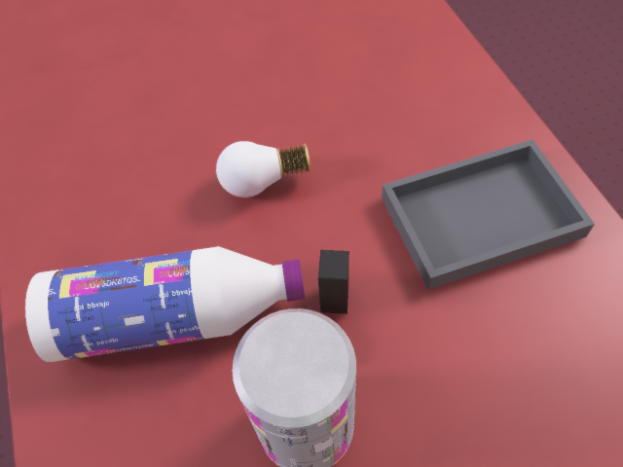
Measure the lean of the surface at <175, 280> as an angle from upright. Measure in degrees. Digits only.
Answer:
82
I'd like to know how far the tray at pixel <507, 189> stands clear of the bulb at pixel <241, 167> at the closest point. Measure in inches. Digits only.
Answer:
2.5
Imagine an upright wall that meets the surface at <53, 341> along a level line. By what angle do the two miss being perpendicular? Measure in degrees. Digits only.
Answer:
62
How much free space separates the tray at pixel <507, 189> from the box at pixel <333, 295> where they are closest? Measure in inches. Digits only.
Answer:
2.2
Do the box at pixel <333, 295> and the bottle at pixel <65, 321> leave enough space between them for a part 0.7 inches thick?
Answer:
No.
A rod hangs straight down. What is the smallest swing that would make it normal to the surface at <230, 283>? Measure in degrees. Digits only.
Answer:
34
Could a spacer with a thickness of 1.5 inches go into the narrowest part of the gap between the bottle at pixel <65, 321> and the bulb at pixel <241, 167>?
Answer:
Yes.
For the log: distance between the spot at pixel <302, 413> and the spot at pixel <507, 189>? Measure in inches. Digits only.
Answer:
12.0
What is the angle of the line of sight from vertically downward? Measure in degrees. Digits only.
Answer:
33
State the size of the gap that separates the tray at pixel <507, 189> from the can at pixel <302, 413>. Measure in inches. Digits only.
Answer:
4.2
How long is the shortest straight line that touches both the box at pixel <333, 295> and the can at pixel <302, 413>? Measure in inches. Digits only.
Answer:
2.1
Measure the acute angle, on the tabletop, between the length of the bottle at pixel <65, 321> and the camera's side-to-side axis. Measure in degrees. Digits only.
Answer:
8
